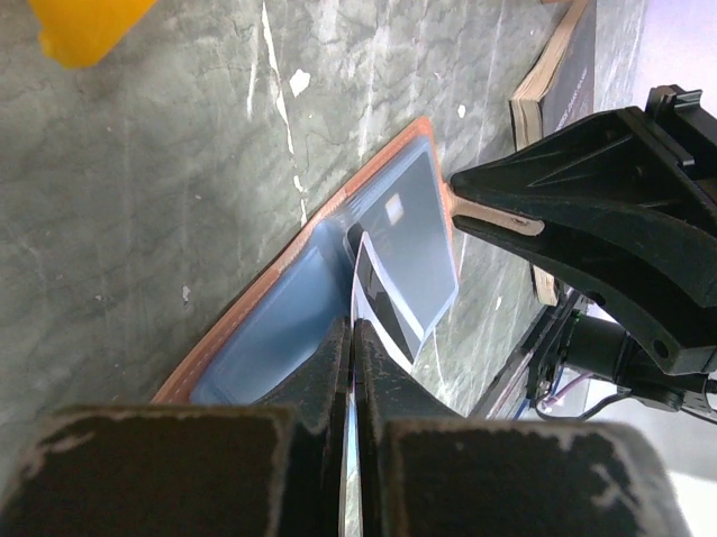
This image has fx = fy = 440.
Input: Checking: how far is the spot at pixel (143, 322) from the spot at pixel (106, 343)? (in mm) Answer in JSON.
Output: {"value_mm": 10}
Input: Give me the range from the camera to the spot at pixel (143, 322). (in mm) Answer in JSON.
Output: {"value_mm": 114}
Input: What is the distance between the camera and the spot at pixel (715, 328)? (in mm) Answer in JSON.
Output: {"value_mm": 164}
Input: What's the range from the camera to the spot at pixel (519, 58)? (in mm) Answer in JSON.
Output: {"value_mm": 263}
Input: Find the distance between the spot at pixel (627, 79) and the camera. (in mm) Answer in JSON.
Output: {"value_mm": 523}
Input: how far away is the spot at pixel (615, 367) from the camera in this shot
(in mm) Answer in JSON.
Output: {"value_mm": 458}
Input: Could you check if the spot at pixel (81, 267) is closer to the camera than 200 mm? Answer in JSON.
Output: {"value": true}
